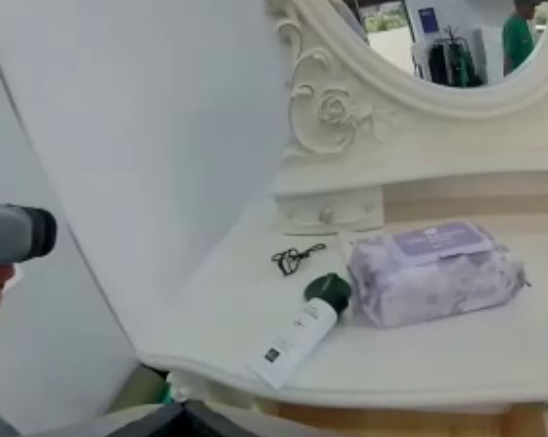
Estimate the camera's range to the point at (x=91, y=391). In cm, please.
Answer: 89.1 centimeters
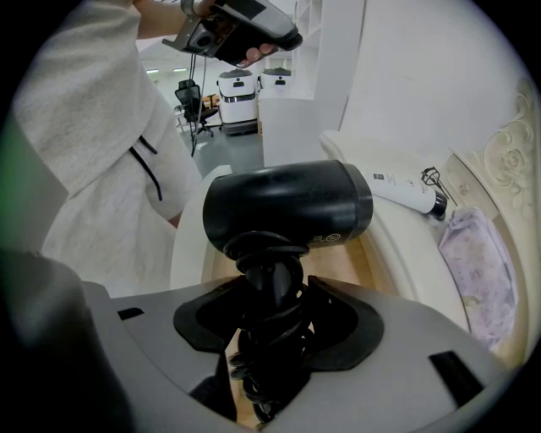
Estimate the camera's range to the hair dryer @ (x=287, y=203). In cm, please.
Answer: 8.5 centimeters
